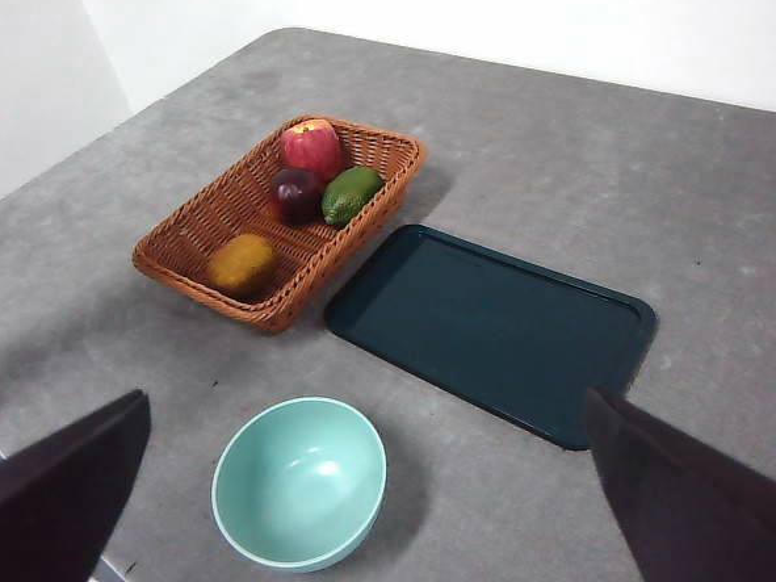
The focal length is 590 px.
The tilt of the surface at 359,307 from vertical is 90°.
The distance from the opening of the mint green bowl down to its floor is 5.1 cm.
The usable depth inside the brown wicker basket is 5.2 cm.
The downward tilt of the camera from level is 48°.
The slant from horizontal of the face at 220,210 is 70°.
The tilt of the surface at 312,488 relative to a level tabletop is 4°.
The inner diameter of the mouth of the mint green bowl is 11.1 cm.
